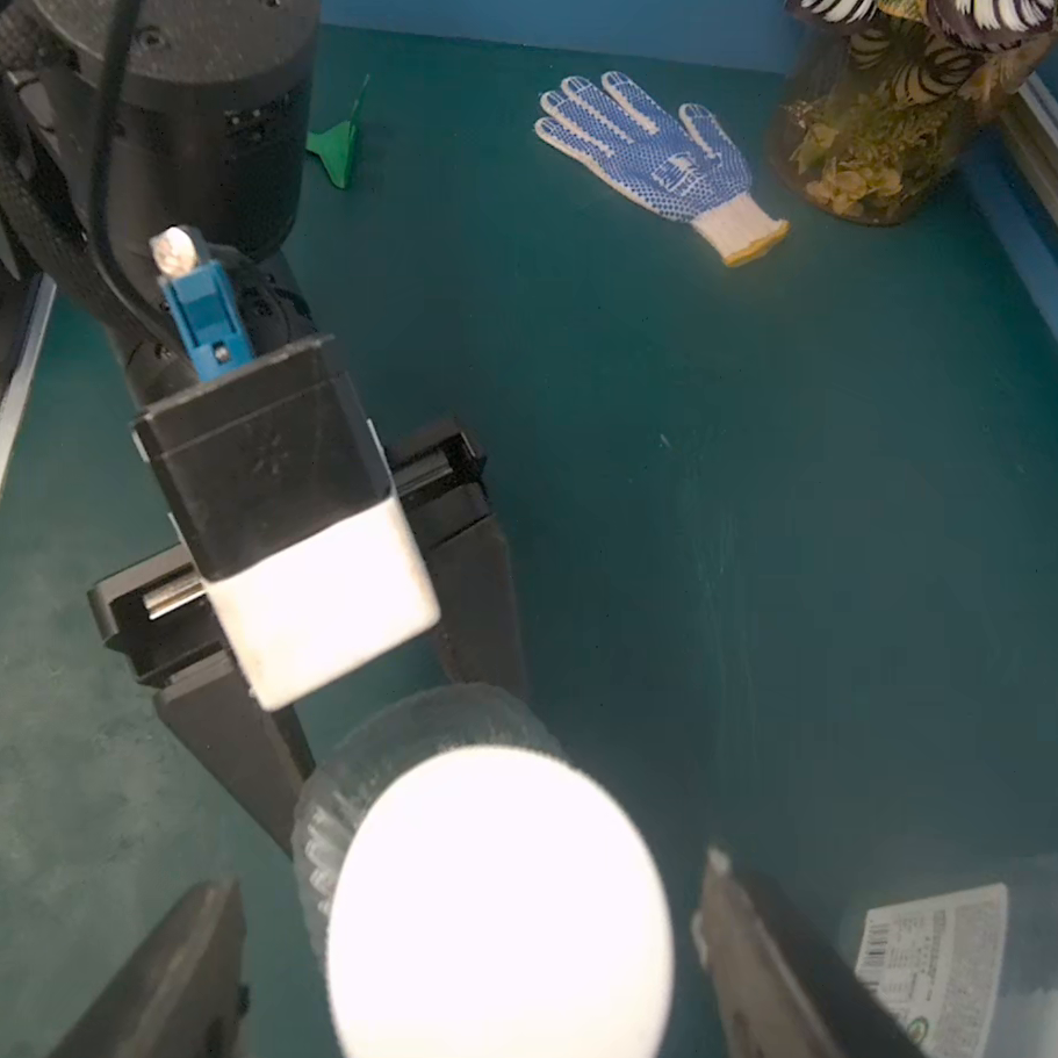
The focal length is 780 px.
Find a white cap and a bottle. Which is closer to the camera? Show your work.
White cap: at (496, 912), depth ≈ 8.6 cm
Bottle: at (1053, 984), depth ≈ 23.6 cm
Depths: 8.6 < 23.6
Closer to the camera: white cap
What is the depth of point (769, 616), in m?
0.445
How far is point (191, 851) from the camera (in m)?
0.339
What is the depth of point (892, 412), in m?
0.543
